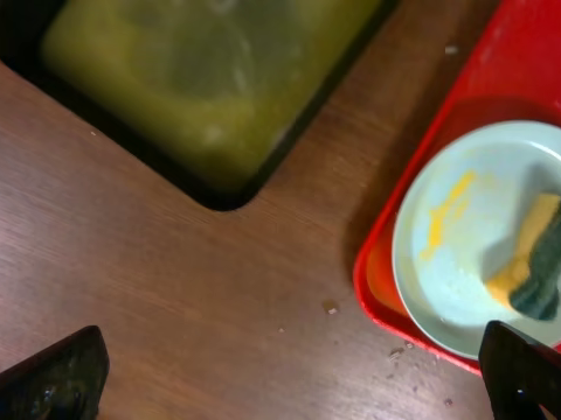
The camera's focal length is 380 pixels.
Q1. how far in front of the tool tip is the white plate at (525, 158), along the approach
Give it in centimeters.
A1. 21.6 cm

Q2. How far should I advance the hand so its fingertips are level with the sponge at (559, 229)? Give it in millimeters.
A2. 177 mm

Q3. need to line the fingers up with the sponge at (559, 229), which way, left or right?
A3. Right

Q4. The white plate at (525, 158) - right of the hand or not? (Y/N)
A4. Y

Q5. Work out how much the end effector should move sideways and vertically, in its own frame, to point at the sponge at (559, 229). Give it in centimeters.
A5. Right by 19.7 cm, then down by 6.4 cm

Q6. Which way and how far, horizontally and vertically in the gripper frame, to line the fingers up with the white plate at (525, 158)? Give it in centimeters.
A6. Right by 18.1 cm, then down by 2.1 cm

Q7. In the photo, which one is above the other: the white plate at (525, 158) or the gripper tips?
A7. The white plate at (525, 158)

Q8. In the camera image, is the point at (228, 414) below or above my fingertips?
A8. Below

